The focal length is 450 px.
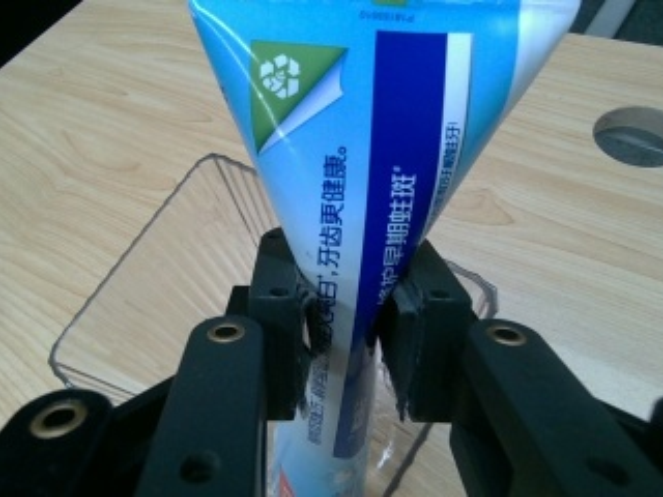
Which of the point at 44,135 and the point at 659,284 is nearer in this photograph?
the point at 659,284

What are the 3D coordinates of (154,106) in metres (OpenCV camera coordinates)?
(-0.147, -0.117, 0.363)

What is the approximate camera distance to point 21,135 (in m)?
0.37

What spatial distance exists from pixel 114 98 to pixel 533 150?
33.2cm

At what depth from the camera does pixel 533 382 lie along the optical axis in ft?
0.20

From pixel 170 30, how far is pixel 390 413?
396 millimetres

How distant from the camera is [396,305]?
0.08 m

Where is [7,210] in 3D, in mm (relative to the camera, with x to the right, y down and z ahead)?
(-248, -29, 327)

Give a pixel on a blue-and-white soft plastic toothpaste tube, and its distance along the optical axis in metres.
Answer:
[373,156], 0.068 metres

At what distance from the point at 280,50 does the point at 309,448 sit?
0.293ft

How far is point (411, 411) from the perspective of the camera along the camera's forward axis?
0.08 meters

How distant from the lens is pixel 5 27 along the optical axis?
562 millimetres

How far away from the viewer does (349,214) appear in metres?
0.07

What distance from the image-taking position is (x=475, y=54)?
0.205ft

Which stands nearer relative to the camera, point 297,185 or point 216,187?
point 297,185

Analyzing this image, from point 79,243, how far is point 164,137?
0.336ft

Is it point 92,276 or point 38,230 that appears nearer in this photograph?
point 92,276

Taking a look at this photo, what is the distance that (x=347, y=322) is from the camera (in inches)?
3.36
